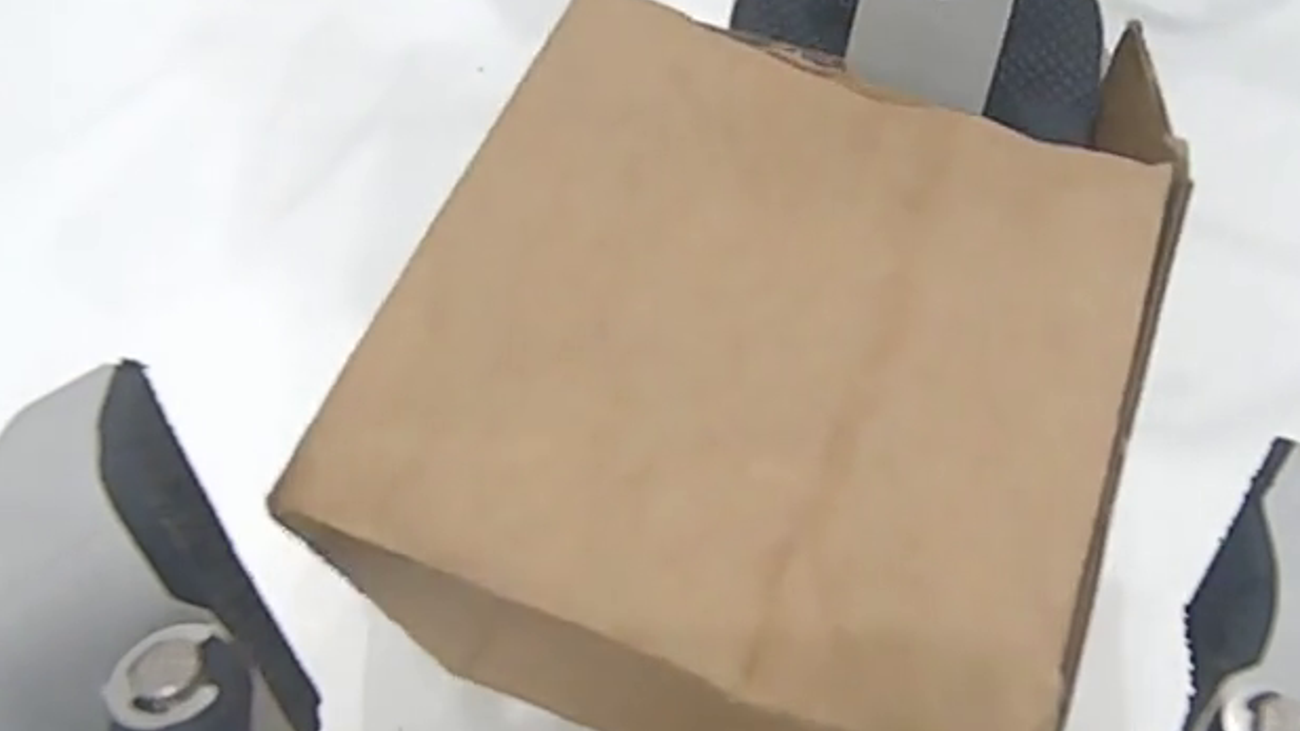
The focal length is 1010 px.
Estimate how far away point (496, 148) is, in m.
0.114
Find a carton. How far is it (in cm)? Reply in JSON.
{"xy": [797, 327], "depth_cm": 10.5}
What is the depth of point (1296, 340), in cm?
20.6
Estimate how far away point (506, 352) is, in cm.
10.3
